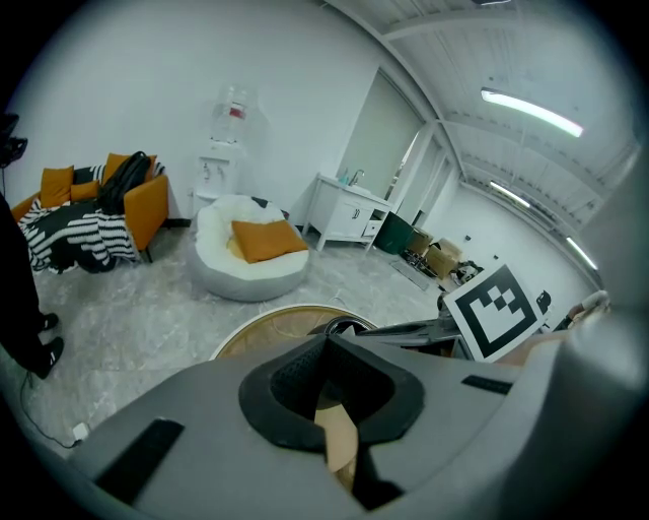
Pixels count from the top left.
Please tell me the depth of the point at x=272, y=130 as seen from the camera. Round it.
115 cm.
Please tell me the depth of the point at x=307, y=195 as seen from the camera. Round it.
177 cm.
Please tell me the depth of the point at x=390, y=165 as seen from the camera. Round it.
226 cm.
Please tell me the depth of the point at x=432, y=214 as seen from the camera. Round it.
393 cm.
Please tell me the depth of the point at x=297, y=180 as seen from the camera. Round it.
160 cm.
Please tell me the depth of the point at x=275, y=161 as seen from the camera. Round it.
136 cm.
